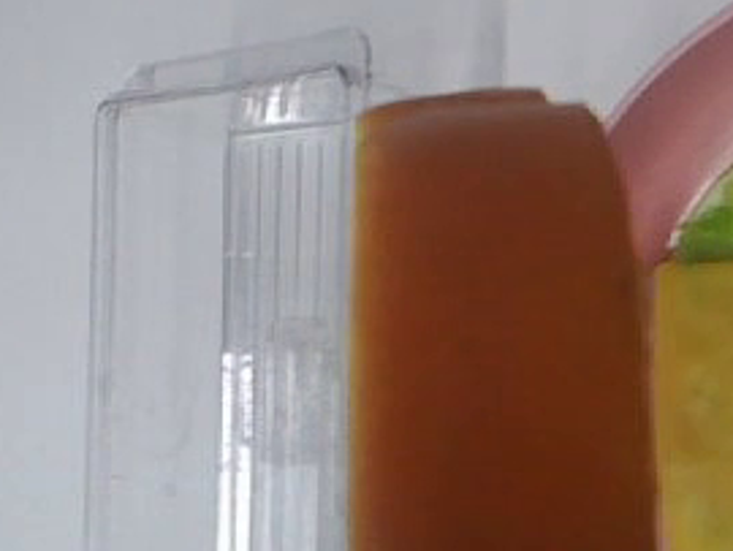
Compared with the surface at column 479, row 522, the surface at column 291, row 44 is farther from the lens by 31.7 cm.
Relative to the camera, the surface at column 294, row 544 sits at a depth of 45.9 cm.
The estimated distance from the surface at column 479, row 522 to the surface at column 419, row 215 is 2.1 cm.
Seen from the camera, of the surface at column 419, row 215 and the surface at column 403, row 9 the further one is the surface at column 403, row 9.
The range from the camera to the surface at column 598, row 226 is 8.8 cm.
